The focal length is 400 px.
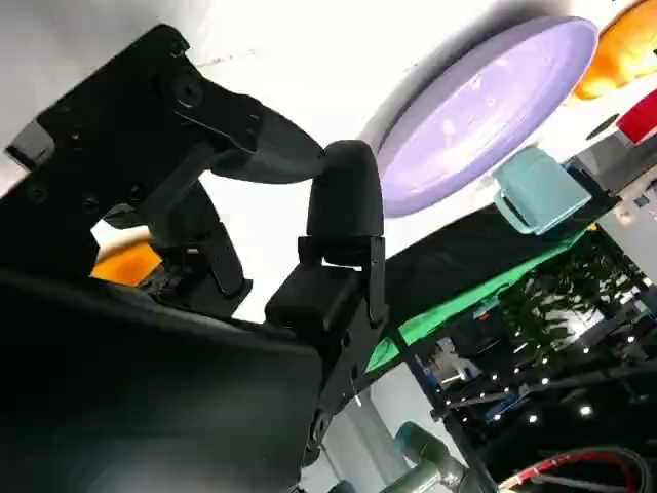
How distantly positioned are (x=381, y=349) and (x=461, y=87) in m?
0.712

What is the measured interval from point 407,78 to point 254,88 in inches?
3.77

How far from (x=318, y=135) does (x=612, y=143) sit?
6.752 feet

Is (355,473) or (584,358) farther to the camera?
(584,358)

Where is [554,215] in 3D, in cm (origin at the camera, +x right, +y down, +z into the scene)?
(27.0, -4.2, 47.7)

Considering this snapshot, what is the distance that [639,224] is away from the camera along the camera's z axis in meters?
2.130

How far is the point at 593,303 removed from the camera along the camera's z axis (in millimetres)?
3787

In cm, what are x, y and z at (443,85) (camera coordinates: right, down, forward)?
(6.6, -9.4, 22.9)

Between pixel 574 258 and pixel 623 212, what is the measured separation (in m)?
1.738

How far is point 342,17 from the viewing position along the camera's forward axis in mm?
185

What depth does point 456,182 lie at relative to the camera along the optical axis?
392mm

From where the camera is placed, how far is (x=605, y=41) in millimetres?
328

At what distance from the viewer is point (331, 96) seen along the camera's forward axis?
221 mm

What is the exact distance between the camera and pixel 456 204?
0.556m

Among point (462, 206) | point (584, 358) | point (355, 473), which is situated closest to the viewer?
point (462, 206)

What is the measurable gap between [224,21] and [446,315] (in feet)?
3.097

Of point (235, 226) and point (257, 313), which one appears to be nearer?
point (235, 226)

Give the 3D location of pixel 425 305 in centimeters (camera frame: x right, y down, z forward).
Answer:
(21.5, 12.4, 89.9)

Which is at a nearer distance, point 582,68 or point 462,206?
point 582,68

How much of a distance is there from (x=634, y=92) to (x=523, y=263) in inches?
19.52

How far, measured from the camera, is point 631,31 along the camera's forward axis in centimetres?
32.0

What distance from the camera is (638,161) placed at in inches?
69.46

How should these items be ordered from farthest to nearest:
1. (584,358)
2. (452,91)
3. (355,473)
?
(584,358) → (355,473) → (452,91)
